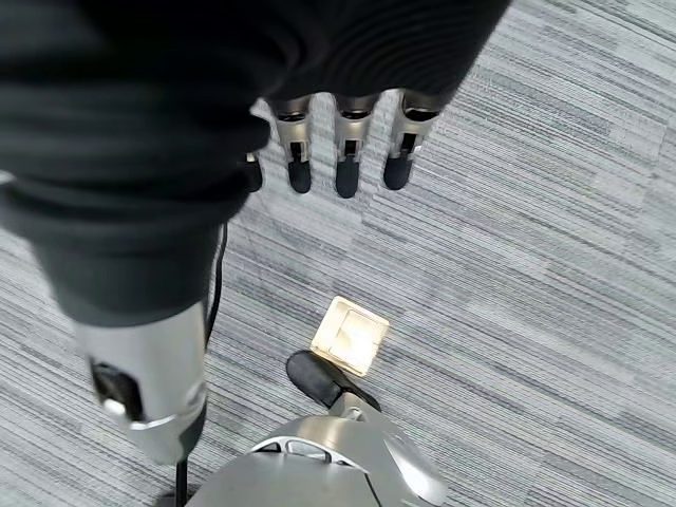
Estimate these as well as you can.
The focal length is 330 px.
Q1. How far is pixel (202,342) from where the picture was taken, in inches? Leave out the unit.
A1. 2.9

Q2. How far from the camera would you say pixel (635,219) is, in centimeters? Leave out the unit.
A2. 60.7

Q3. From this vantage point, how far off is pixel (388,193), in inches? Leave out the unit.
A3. 24.0

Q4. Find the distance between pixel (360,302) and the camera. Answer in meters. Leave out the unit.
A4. 0.589

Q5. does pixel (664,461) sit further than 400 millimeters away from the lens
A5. yes

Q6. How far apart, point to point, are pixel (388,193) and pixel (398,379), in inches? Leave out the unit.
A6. 13.1

